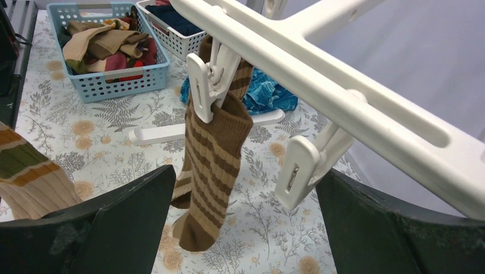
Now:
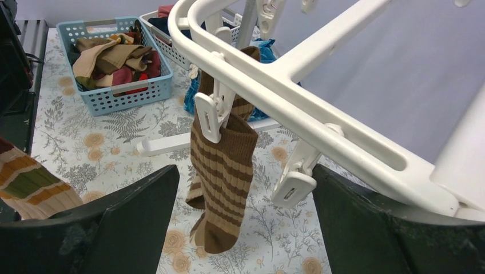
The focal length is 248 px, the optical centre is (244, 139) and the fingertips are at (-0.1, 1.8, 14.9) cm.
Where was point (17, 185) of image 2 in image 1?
[0, 163]
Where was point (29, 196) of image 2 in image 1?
[14, 176]
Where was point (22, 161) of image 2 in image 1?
[5, 136]
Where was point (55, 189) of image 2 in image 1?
[42, 169]
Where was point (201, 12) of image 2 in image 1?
out of view
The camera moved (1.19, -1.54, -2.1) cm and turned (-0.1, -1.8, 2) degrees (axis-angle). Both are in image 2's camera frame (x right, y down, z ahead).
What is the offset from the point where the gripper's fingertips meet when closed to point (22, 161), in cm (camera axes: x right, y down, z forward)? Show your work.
In image 1: (5, 136)
Lens distortion: small
Without the rotation = (5, 136) rotated by (0.1, 1.8, -2) degrees = (20, 144)
Shift in y = 144 - 161 = -17 px
Pixels from centre = 144 - 139 = 5 px
Depth = (focal length * move down - pixels from centre * move ahead) / shift = (248 * (-1.54) - 5 * (-2.1)) / (-17) = (-381.92 - (-10.5)) / (-17) = -371.42 / (-17) = 21.8 cm
Right of the camera ≈ -19.8 cm
Down from the camera ≈ 2.0 cm
Offset = (right, down, depth) - fingertips = (-19.8, 2.0, 21.8) - (-0.1, 1.8, 14.9) = (-19.7, 0.2, 6.9) cm
Would the fingertips close on that exact spot? no
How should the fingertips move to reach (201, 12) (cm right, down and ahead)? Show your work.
In image 1: out of view, so can't triangulate
Estimated depth ≈ 16.2 cm
Right of the camera = (x - centre x) * depth / focal length = (201 - 244) * 16.2 / 248 = -2.8 cm
Down from the camera = (y - centre y) * depth / focal length = (12 - 139) * 16.2 / 248 = -8.3 cm
Offset = (right, down, depth) - fingertips = (-2.8, -8.3, 16.2) - (-0.1, 1.8, 14.9) = (-2.7, -10.1, 1.3) cm
Would the fingertips close on that exact spot? no
